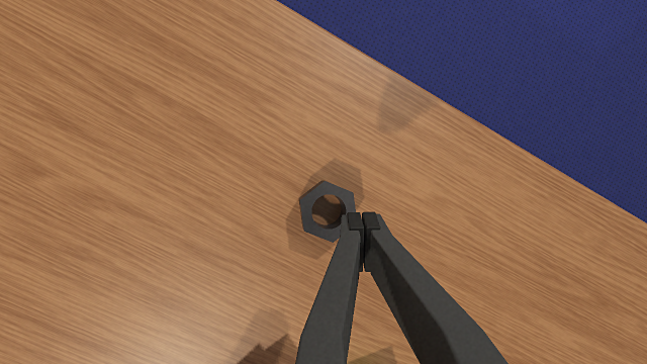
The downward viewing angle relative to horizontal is 83°.
